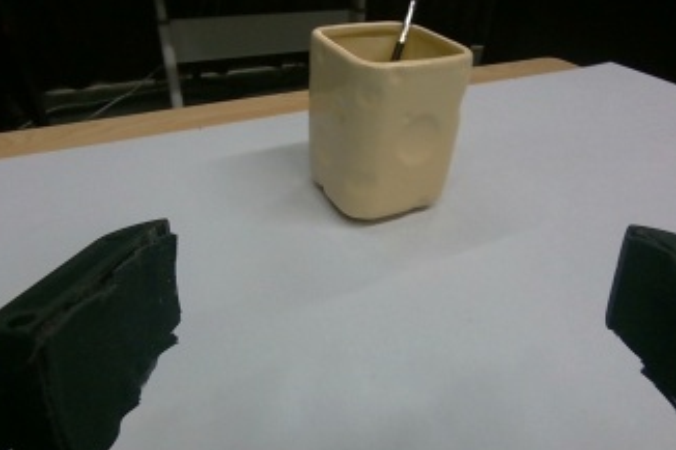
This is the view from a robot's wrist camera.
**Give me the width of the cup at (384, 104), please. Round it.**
~10 cm

